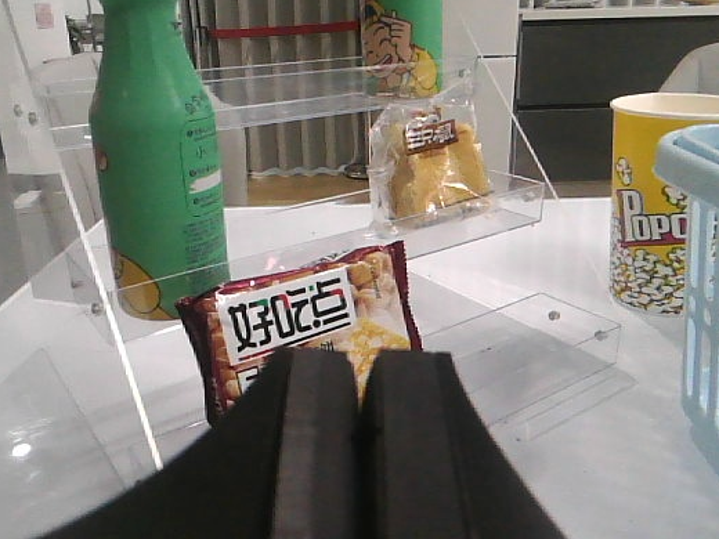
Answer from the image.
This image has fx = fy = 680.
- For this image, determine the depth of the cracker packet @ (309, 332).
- 14.7 inches.
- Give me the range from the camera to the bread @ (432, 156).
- 19.5 inches.
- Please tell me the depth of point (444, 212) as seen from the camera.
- 19.6 inches.
